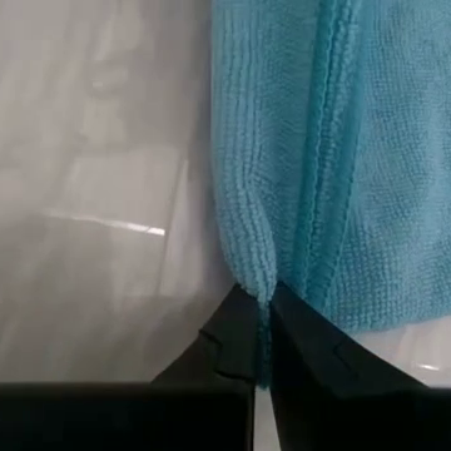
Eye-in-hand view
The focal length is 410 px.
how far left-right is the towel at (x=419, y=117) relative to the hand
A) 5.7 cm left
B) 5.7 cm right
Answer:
B
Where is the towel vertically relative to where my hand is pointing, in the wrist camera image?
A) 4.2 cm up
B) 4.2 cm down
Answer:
A
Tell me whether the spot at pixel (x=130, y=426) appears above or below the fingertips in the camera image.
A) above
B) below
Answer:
B
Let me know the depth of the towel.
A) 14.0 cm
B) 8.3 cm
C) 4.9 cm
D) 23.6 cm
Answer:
A
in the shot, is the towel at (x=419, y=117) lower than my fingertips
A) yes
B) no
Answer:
B
